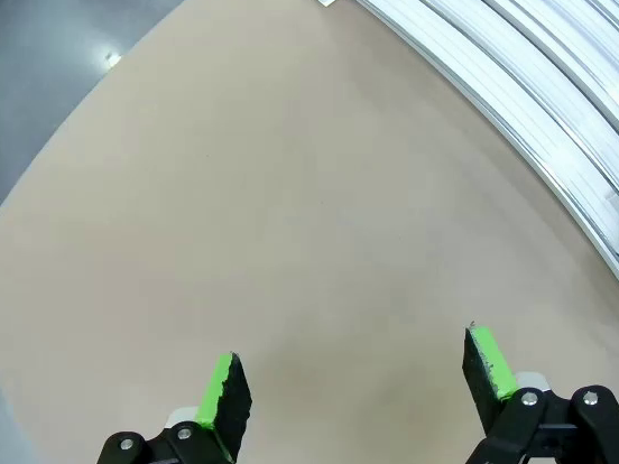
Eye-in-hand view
Which of these two is further from the camera: the point at (x=65, y=141), the point at (x=28, y=47)?
=> The point at (x=28, y=47)
Could you estimate how far the point at (x=427, y=146) is from the camera?
=> ~24.5 cm
What distance separates the point at (x=319, y=319) from the camera?
=> ~24.9 cm
Give me the range from the camera to the point at (x=433, y=133).
=> ~24.5 cm
Estimate the real-world distance between the point at (x=65, y=141) and the point at (x=427, y=146).
=> ~30.6 cm
The point at (x=224, y=52) — depth?
=> ~28.7 cm
